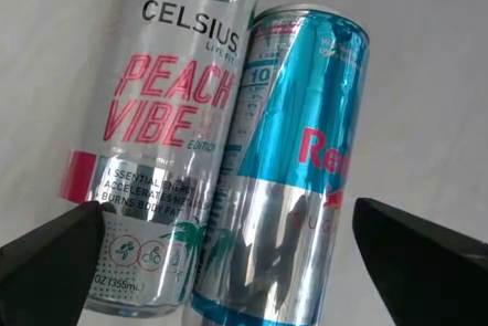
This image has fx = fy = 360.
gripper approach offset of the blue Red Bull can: 10 mm.
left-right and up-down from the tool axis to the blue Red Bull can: Right by 19 mm; up by 9 mm.
